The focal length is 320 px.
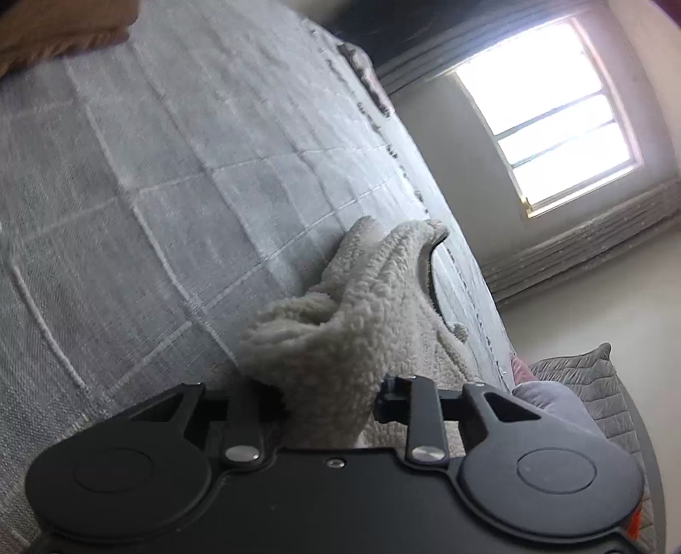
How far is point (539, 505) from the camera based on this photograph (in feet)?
0.12

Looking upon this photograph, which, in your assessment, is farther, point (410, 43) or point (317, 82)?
point (410, 43)

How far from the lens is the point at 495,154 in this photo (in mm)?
2004

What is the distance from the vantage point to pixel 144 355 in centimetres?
11.3

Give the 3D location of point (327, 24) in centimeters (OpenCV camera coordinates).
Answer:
(-3.5, -173.7, 155.6)

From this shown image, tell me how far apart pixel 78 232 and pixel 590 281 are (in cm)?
291.0

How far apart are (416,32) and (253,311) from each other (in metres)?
2.20

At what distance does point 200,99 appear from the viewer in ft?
0.65

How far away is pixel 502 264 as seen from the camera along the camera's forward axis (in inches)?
85.72

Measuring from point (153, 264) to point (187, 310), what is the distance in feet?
0.09

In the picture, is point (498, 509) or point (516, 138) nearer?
point (498, 509)

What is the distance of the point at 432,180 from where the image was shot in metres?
1.26

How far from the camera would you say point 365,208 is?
39.0 cm

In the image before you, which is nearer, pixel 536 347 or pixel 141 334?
pixel 141 334

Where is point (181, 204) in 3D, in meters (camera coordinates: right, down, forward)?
(-0.084, -0.046, 0.157)

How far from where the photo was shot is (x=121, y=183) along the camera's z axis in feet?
0.42

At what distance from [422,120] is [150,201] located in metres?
2.36
